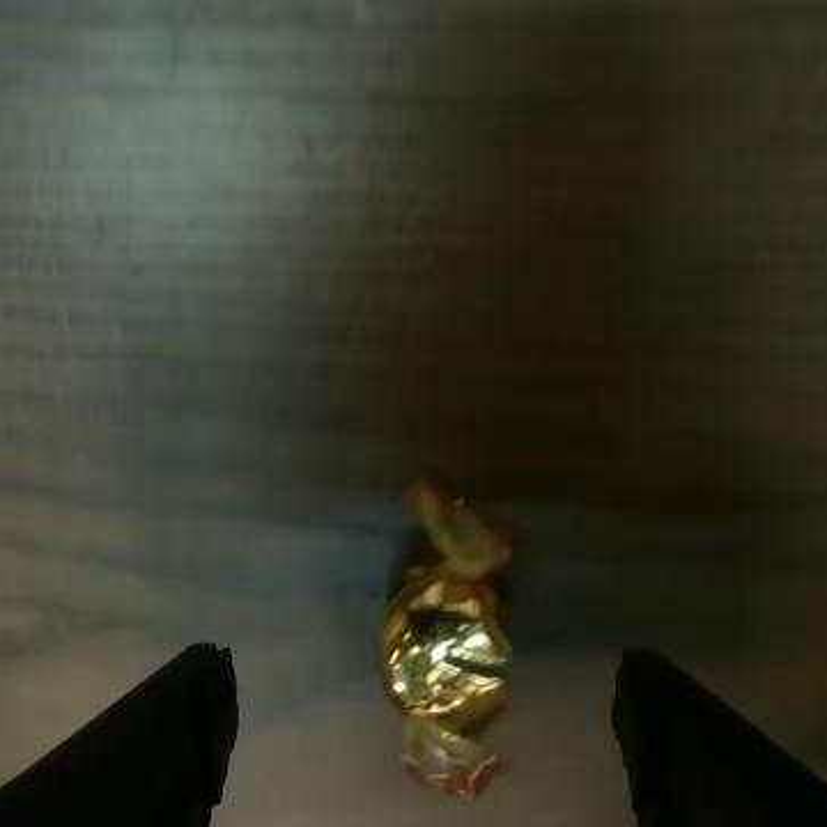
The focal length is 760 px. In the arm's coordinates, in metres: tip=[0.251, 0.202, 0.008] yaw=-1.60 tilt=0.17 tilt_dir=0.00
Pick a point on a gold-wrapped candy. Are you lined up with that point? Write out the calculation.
Gold-wrapped candy: at (444, 642)
Going straight down, the gripper lands at: (439, 589)
Offset right in the picture ≈ 0.001 m
Offset up in the picture ≈ -0.008 m
Picture right, in the arm's axes = (cos(yaw), sin(yaw)) = (cos(-1.60), sin(-1.60)) = (-0.029, -1.000)
Picture up, in the arm's axes = (-sin(yaw), cos(yaw)) = (1.000, -0.029)
Move = offset right × picture right + offset up × picture up = 0.001 × (-0.029, -1.000) + (-0.008) × (1.000, -0.029) = (-0.008, -0.001) m
New position = tip + move = (0.251, 0.202) + (-0.008, -0.001) = (0.243, 0.201) m
Length of the move = √((-0.008)² + (-0.001)²) = 0.008 m
Lined up (within 0.02 m)? 0.008 < 0.02, so yes
